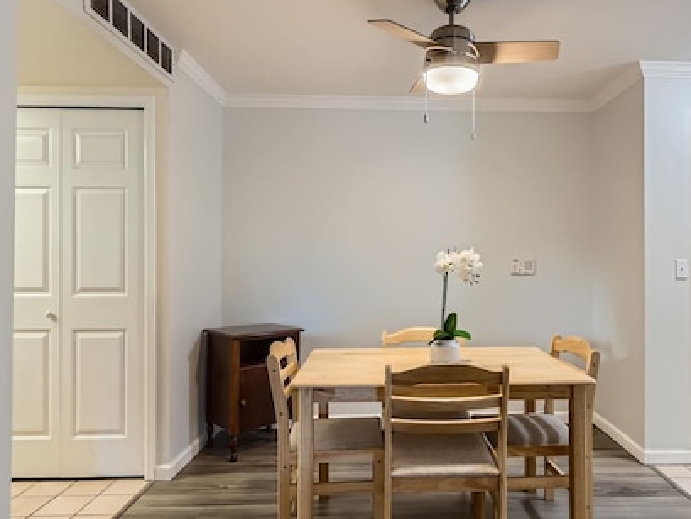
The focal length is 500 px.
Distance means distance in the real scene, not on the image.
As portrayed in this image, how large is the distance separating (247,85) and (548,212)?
238 centimetres

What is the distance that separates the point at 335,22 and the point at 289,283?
74.3 inches

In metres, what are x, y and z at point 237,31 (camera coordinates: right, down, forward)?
(-0.55, -1.19, 2.72)

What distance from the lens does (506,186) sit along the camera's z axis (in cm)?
370

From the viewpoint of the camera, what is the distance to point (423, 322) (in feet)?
12.2

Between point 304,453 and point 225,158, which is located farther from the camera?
point 225,158

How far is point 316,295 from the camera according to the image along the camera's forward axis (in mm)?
3780

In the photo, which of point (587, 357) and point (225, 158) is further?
point (225, 158)

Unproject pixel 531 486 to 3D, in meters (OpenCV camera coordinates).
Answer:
(0.76, 0.92, 1.91)

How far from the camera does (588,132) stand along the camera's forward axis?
364 cm

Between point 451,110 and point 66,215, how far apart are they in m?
2.62

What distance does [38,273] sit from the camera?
2.98 metres

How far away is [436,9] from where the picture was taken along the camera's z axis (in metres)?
2.37

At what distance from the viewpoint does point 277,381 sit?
205 centimetres

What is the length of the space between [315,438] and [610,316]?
2.33 metres

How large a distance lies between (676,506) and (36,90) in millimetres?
4006

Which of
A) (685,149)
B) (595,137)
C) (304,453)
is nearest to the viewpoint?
(304,453)

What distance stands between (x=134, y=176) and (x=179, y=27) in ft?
2.74

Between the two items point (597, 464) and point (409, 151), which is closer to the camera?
point (597, 464)

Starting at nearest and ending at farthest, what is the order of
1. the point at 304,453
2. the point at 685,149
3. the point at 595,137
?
the point at 304,453 < the point at 685,149 < the point at 595,137

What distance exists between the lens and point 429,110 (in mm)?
3756

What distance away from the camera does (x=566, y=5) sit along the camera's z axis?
2.25 meters

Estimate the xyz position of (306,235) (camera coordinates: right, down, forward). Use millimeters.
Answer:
(-269, -175, 3798)
